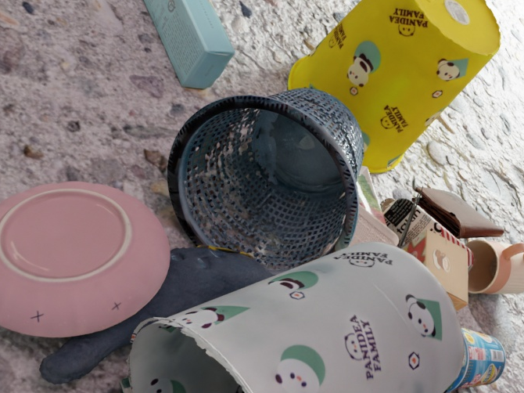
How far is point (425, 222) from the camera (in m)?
1.035
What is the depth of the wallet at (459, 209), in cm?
113.1
